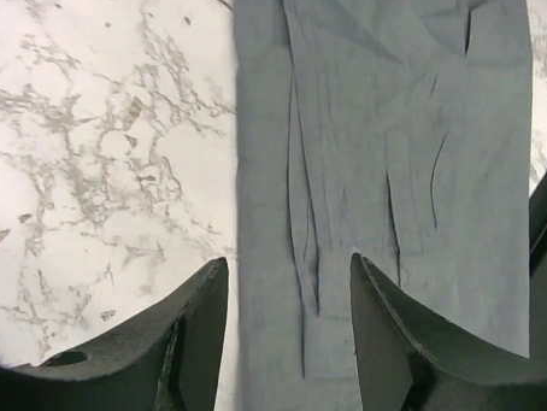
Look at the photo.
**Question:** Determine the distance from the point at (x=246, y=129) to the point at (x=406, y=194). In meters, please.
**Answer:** 0.142 m

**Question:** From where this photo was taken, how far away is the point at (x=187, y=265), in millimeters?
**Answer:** 353 mm or so.

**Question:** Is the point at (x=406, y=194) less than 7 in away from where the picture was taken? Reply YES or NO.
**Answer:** NO

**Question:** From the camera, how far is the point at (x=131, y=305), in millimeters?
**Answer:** Roughly 344 mm from the viewpoint.

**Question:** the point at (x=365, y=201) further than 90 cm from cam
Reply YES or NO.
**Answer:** NO

